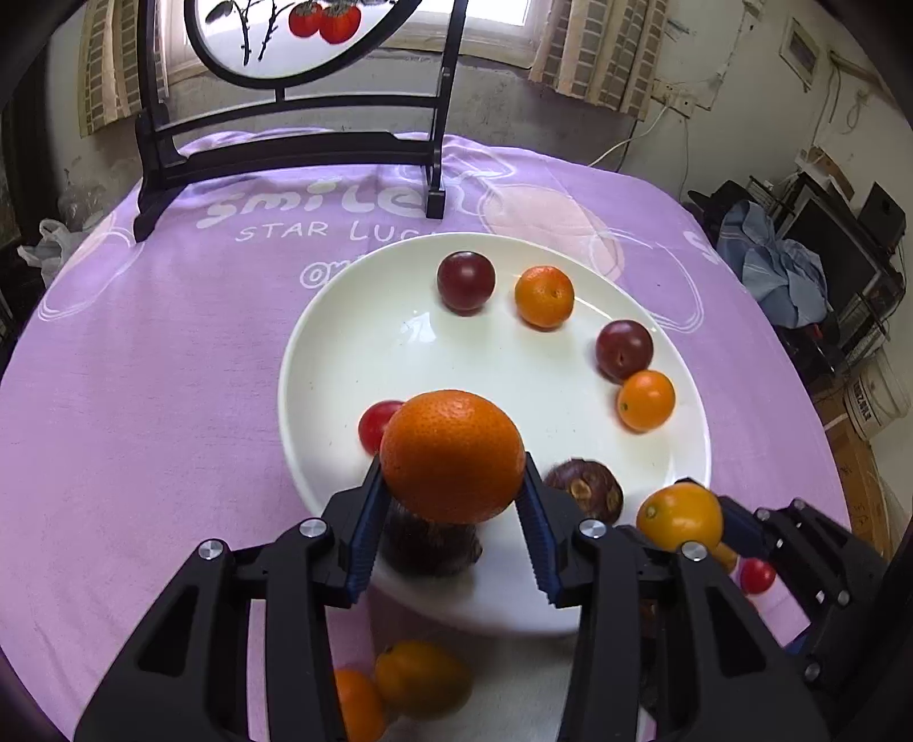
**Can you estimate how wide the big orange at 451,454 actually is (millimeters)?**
Approx. 42 millimeters.

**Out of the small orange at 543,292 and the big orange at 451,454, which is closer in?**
The big orange.

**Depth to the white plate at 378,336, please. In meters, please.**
Approx. 0.210 meters.

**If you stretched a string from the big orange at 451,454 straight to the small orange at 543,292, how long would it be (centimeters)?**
Approx. 16.1 centimeters.

